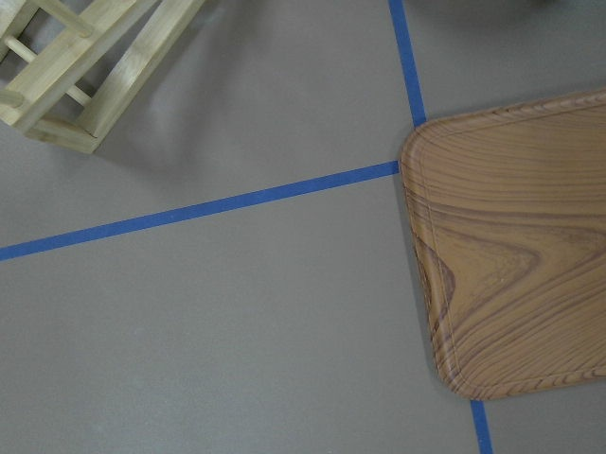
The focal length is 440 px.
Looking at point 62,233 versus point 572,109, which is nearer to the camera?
point 572,109

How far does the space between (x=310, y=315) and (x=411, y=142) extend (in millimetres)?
153

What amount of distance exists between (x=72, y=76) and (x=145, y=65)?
7.3cm

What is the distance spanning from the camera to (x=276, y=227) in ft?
1.129

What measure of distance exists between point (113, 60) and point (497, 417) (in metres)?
0.409

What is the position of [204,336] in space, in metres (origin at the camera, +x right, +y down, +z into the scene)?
(-0.078, 0.085, 0.350)

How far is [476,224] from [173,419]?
28.2cm

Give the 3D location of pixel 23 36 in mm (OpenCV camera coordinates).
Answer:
(-221, -153, 345)

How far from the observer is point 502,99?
1.085ft

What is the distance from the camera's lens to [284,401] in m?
0.350

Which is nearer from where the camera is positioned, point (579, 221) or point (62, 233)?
point (579, 221)

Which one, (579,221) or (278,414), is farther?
(278,414)

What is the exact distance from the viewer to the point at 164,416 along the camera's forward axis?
355mm

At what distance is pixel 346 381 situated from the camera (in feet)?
1.139

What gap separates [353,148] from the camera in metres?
0.338

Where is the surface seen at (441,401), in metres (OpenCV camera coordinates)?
(0.108, 0.135, 0.344)

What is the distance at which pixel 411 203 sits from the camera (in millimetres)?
329

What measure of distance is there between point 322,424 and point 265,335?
8.4cm

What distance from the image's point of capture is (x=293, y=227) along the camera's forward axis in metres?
0.344

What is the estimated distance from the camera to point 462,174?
323mm

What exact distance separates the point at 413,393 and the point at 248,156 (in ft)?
0.741
